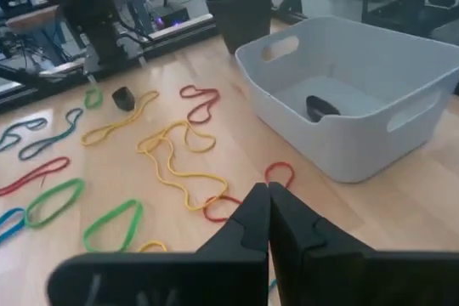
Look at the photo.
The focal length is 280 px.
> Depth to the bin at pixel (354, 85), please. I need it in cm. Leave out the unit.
35.3
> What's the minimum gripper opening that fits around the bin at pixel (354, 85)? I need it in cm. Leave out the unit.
20.2
